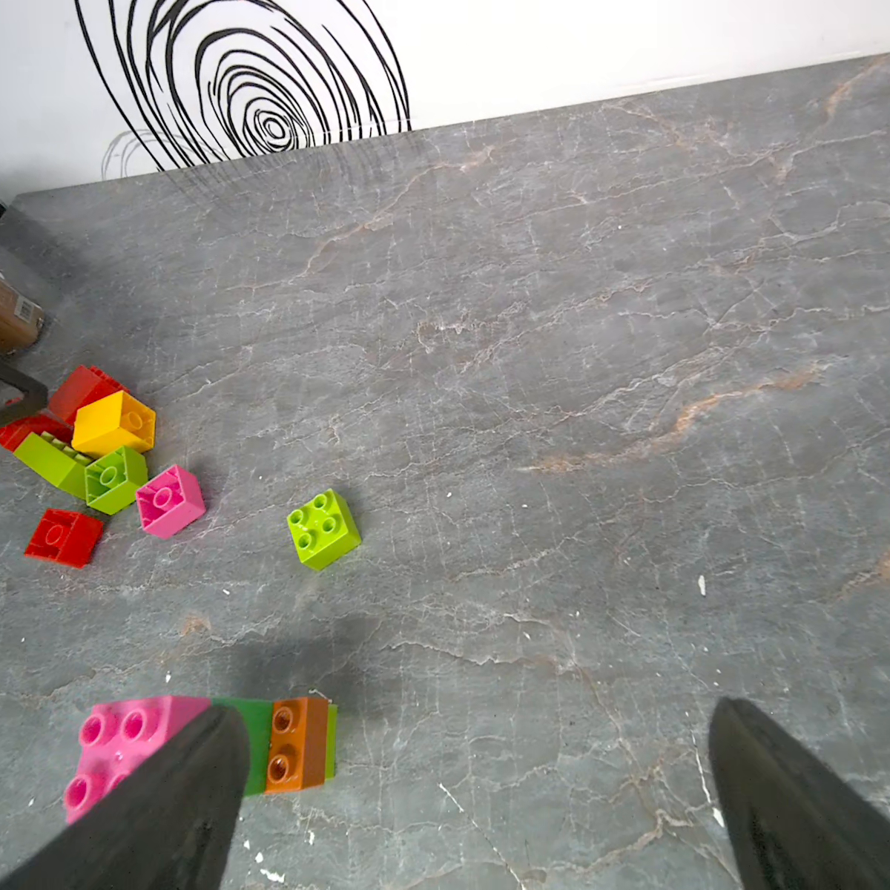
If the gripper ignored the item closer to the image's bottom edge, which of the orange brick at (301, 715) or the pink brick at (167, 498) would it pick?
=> The pink brick.
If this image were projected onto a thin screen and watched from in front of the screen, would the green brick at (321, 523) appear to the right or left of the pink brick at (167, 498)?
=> Right.
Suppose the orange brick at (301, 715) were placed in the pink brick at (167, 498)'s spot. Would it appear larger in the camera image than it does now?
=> No.
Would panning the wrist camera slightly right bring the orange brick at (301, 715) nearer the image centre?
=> No.
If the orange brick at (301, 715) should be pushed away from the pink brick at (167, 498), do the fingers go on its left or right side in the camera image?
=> Left.
